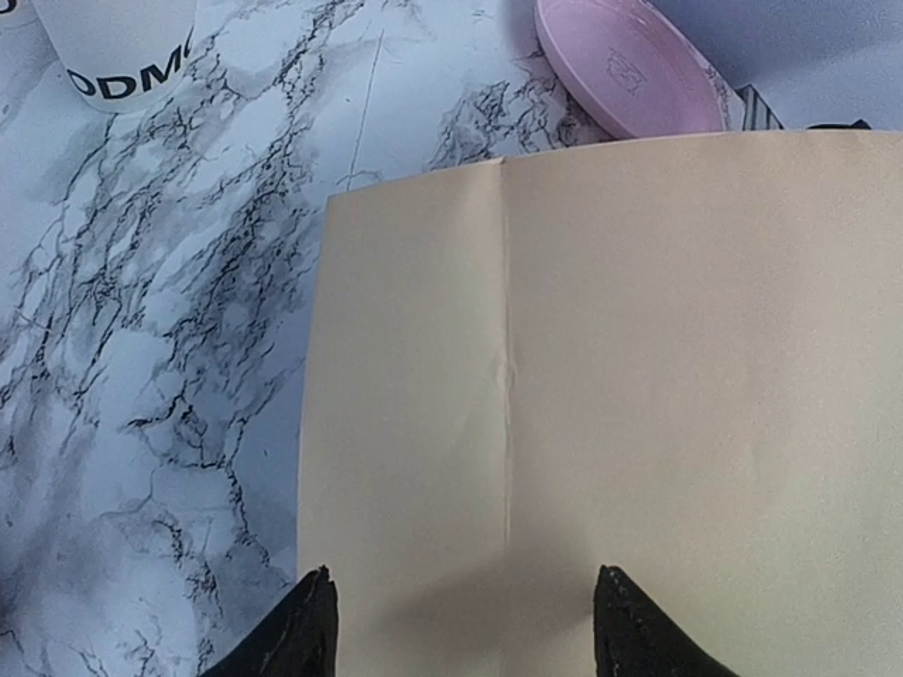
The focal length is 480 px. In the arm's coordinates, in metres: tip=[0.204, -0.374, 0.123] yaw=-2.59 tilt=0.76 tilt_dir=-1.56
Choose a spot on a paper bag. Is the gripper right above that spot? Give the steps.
Paper bag: at (615, 353)
Spot straight below the gripper: (443, 582)
Error right in the picture ≈ 0.026 m
Error up in the picture ≈ 0.051 m
Picture right, in the arm's axes = (cos(yaw), sin(yaw)) = (cos(-2.59), sin(-2.59)) = (-0.852, -0.524)
Picture up, in the arm's axes = (-sin(yaw), cos(yaw)) = (0.524, -0.852)
Move = error right × picture right + error up × picture up = 0.026 × (-0.852, -0.524) + 0.051 × (0.524, -0.852) = (0.005, -0.057) m
New position = tip + move = (0.204, -0.374) + (0.005, -0.057) = (0.209, -0.431) m
Distance to move = √(0.005² + (-0.057)²) = 0.057 m
Lined up (within 0.02 m)? 0.057 ≥ 0.02, so no
